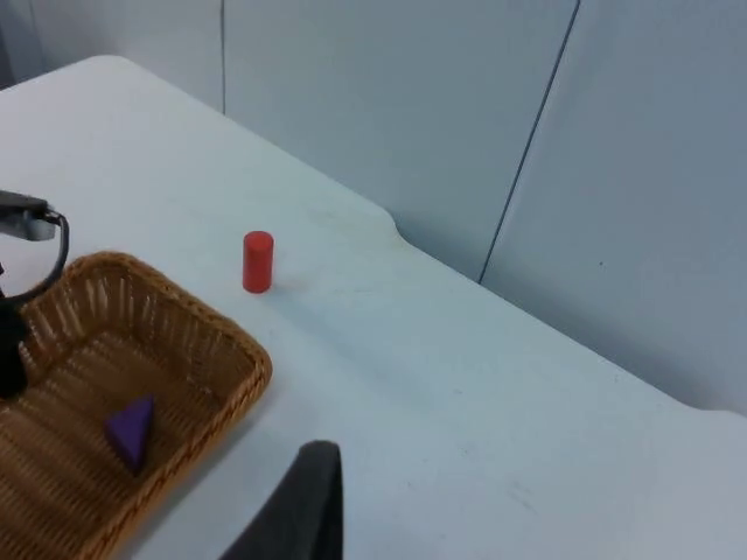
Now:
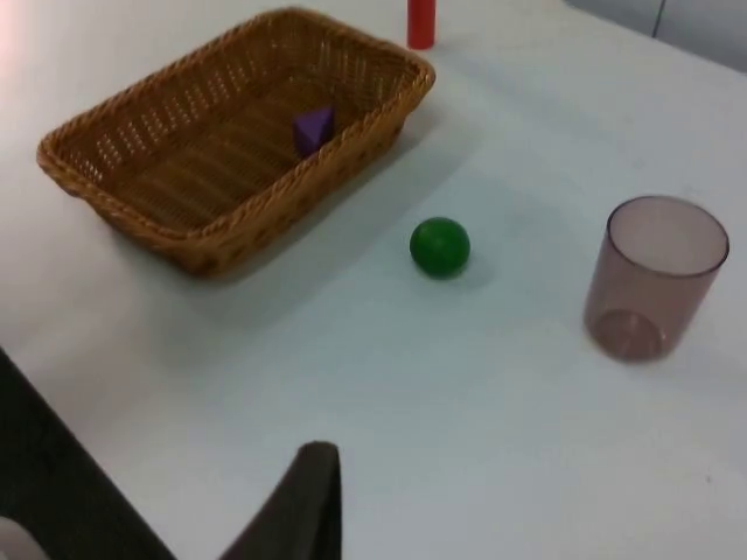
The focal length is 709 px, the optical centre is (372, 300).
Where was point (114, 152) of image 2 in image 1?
out of view
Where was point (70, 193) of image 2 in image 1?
out of view
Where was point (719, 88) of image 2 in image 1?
[540, 352]
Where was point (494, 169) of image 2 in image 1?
hidden
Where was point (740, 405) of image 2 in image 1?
out of view
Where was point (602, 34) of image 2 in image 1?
[434, 280]
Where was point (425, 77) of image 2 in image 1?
[261, 372]
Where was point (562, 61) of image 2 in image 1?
[396, 313]
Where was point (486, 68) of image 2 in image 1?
[323, 320]
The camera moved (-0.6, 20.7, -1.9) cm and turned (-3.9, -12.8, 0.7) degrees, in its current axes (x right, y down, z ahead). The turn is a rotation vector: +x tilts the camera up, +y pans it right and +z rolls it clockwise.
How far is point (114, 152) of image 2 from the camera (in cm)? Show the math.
Same point in image 1: out of view, so can't triangulate
Estimated depth ≈ 59.9 cm
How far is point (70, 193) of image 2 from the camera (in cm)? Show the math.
Same point in image 1: out of view, so can't triangulate
Estimated depth ≈ 52.4 cm
